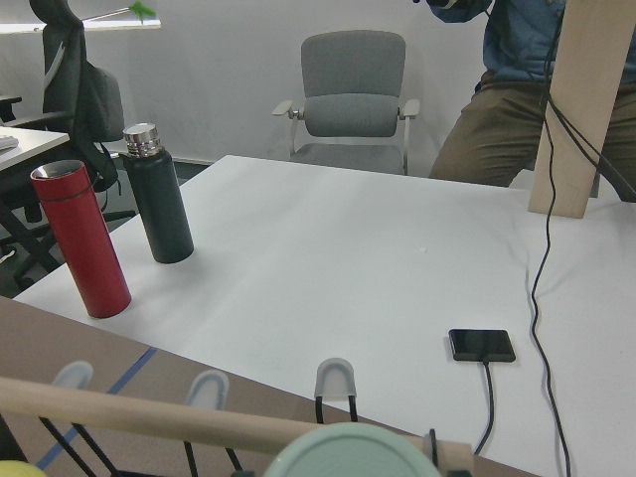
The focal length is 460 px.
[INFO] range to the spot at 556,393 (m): 0.525
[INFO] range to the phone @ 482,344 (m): 0.578
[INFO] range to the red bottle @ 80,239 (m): 0.614
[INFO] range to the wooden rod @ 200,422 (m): 0.204
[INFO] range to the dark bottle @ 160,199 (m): 0.733
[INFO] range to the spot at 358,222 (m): 0.875
